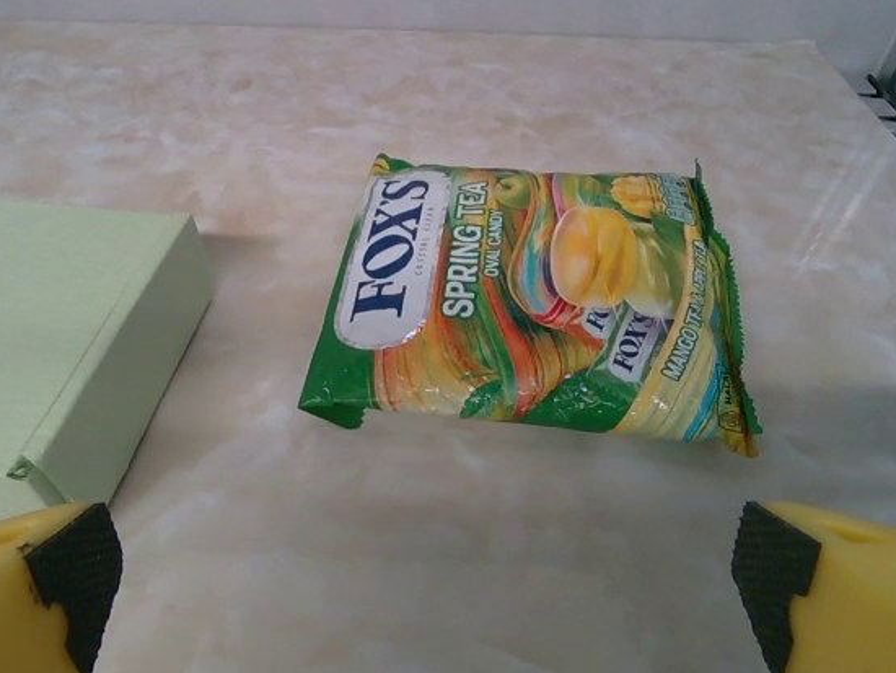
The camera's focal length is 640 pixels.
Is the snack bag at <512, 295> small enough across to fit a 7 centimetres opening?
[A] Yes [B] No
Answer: [B]
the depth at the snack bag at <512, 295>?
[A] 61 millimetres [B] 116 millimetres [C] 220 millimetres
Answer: [C]
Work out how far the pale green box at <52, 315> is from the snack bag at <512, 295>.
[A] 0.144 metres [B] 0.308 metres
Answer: [A]
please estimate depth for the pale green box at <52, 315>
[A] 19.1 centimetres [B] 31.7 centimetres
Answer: [A]
